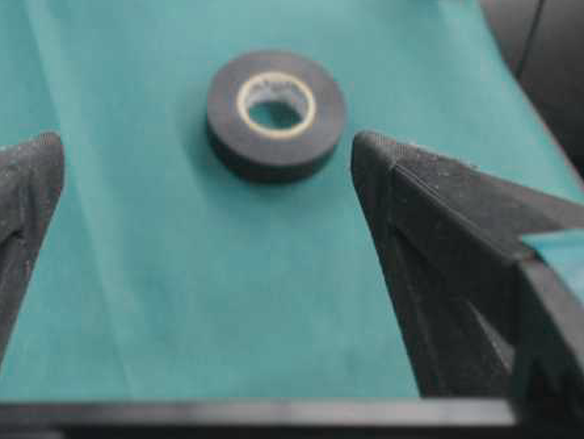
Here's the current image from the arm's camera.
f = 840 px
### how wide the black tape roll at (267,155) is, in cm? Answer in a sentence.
The breadth of the black tape roll at (267,155) is about 6.5 centimetres.

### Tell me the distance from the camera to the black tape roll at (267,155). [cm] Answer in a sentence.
From the lens, the black tape roll at (267,155) is about 38.0 centimetres away.

